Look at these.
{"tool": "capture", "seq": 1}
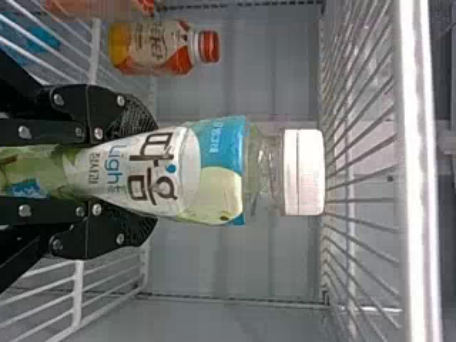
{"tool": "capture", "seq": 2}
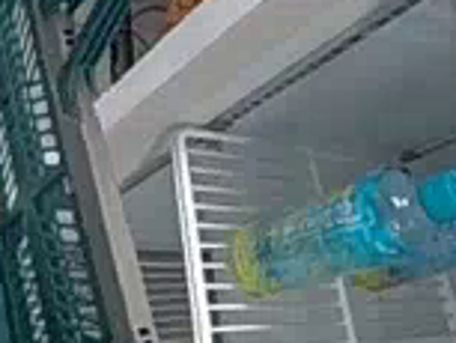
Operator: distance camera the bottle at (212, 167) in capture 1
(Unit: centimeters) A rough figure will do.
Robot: 13
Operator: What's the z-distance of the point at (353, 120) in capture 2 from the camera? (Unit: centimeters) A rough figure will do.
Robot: 63
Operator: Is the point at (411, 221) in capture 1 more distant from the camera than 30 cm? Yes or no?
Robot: No.
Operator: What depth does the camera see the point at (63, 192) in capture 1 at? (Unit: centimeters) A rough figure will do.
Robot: 15
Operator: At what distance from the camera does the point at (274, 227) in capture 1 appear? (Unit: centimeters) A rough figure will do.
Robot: 49
